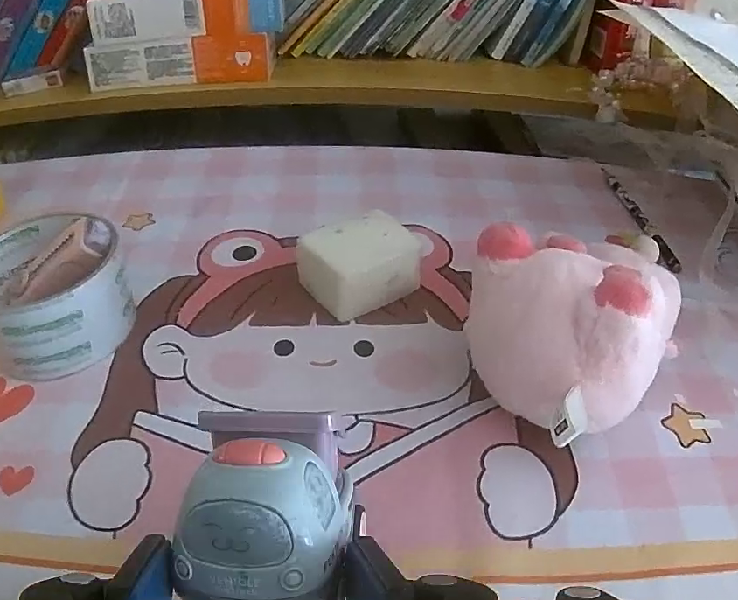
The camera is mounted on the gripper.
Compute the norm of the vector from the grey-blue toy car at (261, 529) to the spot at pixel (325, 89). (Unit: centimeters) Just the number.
40.4
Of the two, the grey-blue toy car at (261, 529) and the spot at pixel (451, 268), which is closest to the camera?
grey-blue toy car at (261, 529)
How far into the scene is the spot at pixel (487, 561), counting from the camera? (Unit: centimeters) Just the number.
21.5
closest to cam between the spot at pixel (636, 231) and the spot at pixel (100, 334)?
spot at pixel (100, 334)
